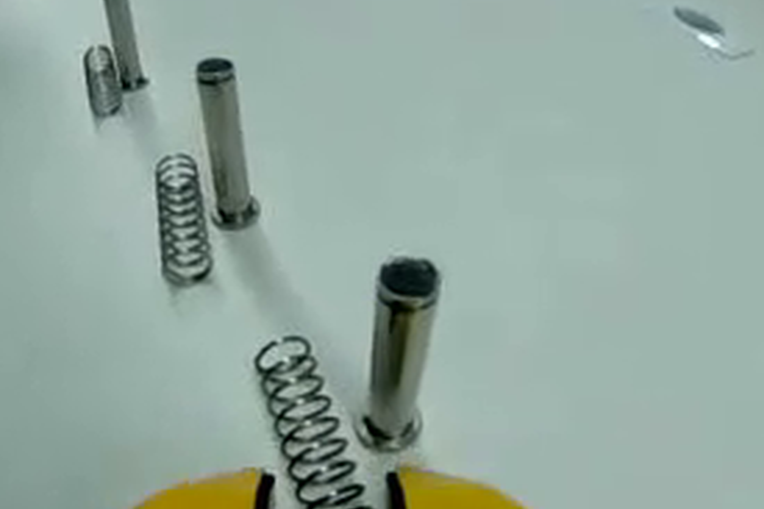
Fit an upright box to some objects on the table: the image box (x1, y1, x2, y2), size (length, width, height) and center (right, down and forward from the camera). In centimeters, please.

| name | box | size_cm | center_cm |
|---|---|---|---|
| silver metal cylinder | [358, 256, 442, 451] | [1.2, 1.0, 5.9] | [0.4, 2.6, 12.3] |

